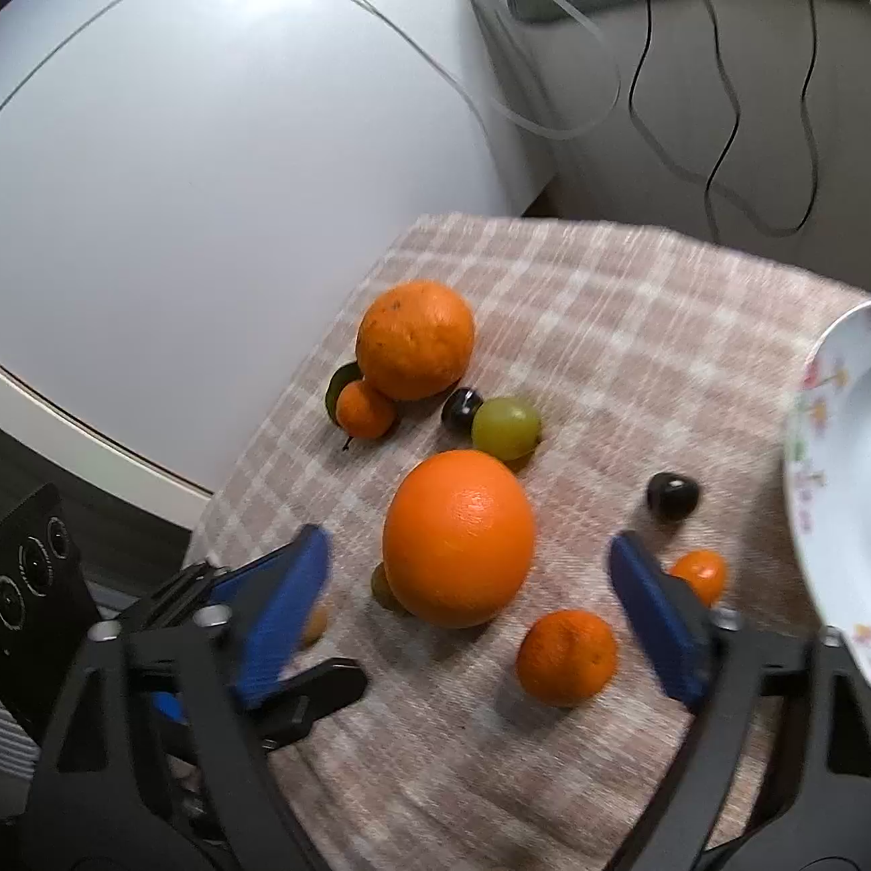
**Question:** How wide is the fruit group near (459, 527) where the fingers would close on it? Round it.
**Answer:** About 6 cm.

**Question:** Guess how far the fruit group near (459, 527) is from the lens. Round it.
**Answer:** 14 cm from the camera.

